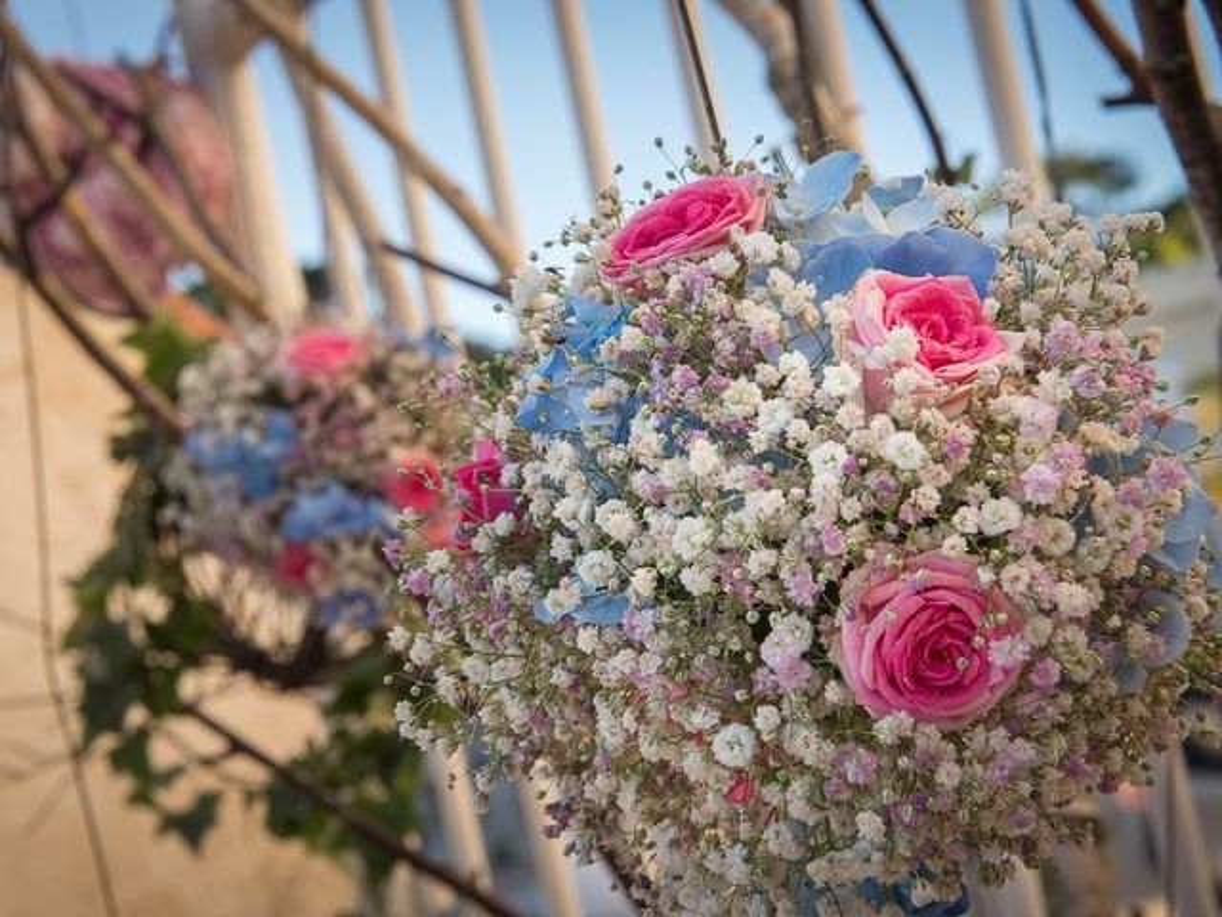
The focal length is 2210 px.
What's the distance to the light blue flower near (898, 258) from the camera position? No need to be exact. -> Somewhere near 72 cm.
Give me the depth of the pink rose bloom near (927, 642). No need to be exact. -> Depth: 67 cm.
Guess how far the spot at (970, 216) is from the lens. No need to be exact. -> 74 cm.
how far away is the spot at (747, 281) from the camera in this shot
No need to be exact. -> Depth: 72 cm.
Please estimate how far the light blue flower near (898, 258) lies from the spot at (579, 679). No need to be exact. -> They're about 17 cm apart.
